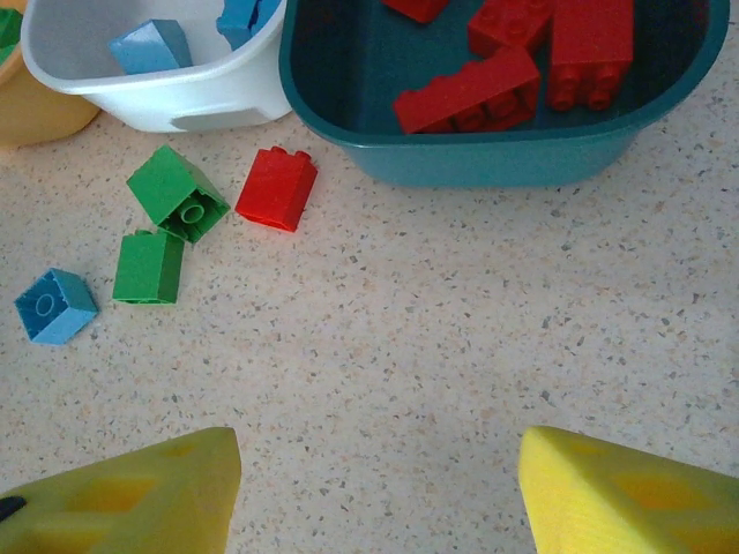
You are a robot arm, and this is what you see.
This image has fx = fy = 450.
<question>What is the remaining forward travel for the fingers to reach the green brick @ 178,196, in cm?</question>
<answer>16.3 centimeters</answer>
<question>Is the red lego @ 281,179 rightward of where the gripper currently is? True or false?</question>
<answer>false</answer>
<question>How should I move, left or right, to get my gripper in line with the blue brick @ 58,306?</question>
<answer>left</answer>
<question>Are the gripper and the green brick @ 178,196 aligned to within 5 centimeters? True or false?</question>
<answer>false</answer>
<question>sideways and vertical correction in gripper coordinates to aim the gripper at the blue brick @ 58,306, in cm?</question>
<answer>18.2 centimeters left, then 5.4 centimeters down</answer>
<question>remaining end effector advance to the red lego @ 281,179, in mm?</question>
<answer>172 millimeters</answer>
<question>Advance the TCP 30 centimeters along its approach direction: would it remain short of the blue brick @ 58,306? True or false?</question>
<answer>false</answer>
